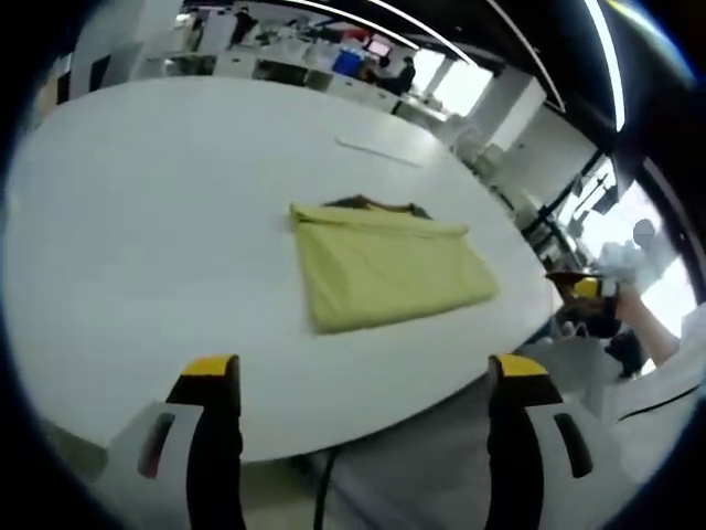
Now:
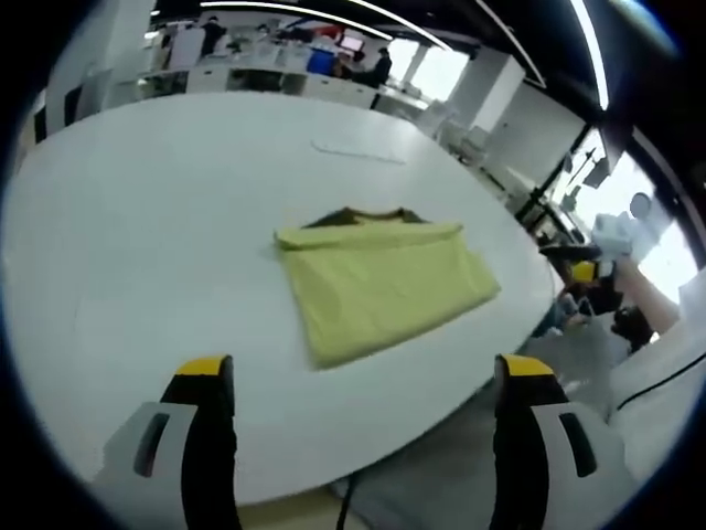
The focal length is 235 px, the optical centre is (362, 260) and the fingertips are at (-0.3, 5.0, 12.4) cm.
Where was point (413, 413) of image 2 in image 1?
[407, 393]
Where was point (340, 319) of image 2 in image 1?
[345, 291]
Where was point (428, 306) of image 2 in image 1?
[430, 293]
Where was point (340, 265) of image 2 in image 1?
[350, 244]
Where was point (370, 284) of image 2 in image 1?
[376, 265]
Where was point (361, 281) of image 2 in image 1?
[368, 261]
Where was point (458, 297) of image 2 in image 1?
[458, 292]
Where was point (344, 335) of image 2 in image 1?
[348, 306]
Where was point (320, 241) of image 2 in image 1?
[333, 219]
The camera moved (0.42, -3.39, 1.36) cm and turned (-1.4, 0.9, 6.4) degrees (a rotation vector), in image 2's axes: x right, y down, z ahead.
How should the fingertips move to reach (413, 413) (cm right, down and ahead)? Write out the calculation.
Same point in image 1: (407, 393)
Lens distortion: too large to triangulate
Depth by eye ≈ 21.1 cm
Right of the camera ≈ 5.5 cm
Down from the camera ≈ 16.7 cm
Offset = (right, down, depth) - fingertips = (5.5, 16.7, 21.1) - (-0.3, 5.0, 12.4) = (5.8, 11.7, 8.7) cm
If I closed now, would that point be between the fingertips? no
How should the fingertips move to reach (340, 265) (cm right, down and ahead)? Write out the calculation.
Same point in image 1: (350, 244)
Lens distortion: small
With the camera's turn undone = (350, 244) rotated by (1.4, -0.9, -6.4) degrees = (344, 240)
Shift in y = 240 - 265 = -25 px
Pixels from centre = 240 - 260 = -20 px
Depth = (focal length * move down - pixels from centre * move ahead) / shift = (235 * (-3.39) - (-20) * 1.36) / (-25) = (-796.65 - (-27.2)) / (-25) = -769.45 / (-25) = 30.8 cm
Right of the camera = (x - centre x) * depth / focal length = (340 - 362) * 30.8 / 235 = -2.9 cm
Down from the camera = (y - centre y) * depth / focal length = (265 - 260) * 30.8 / 235 = 0.7 cm
Offset = (right, down, depth) - fingertips = (-2.9, 0.7, 30.8) - (-0.3, 5.0, 12.4) = (-2.6, -4.3, 18.4) cm
If I closed now, would that point be between the fingertips? no
